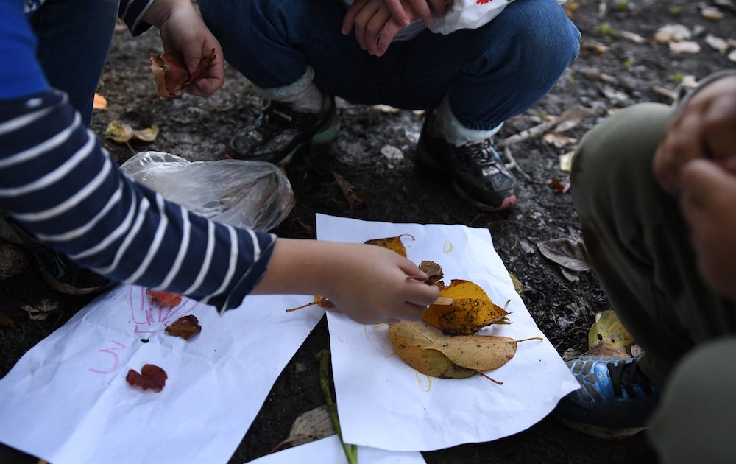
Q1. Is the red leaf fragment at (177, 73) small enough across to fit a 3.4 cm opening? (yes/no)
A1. No

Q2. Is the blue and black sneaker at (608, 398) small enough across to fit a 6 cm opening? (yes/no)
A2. No

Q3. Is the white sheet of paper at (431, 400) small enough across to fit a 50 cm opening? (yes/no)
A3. Yes

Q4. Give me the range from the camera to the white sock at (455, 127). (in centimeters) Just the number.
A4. 96.4

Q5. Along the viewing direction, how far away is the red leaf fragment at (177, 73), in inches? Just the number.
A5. 32.7

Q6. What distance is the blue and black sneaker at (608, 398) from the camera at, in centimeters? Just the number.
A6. 71.1

